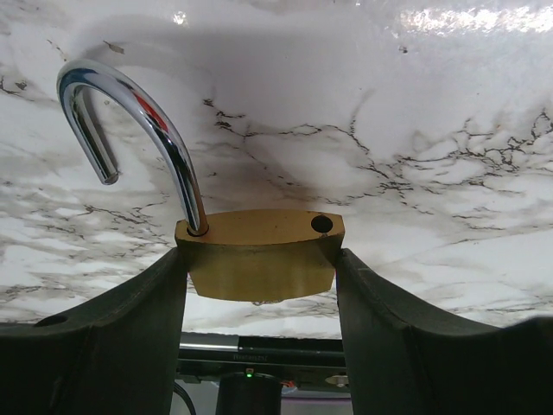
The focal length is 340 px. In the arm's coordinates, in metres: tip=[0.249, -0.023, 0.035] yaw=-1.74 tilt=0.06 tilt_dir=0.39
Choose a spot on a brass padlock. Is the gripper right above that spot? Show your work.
Brass padlock: at (260, 254)
Going straight down, the gripper lands at: (264, 254)
Error right in the picture ≈ 0.000 m
Error up in the picture ≈ 0.016 m
Picture right, in the arm's axes = (cos(yaw), sin(yaw)) = (cos(-1.74), sin(-1.74)) = (-0.168, -0.986)
Picture up, in the arm's axes = (-sin(yaw), cos(yaw)) = (0.986, -0.168)
Move = error right × picture right + error up × picture up = 0.000 × (-0.168, -0.986) + 0.016 × (0.986, -0.168) = (0.016, -0.003) m
New position = tip + move = (0.249, -0.023) + (0.016, -0.003) = (0.265, -0.026) m
Length of the move = √(0.016² + (-0.003)²) = 0.016 m
Lined up (within 0.02 m)? 0.016 < 0.02, so yes
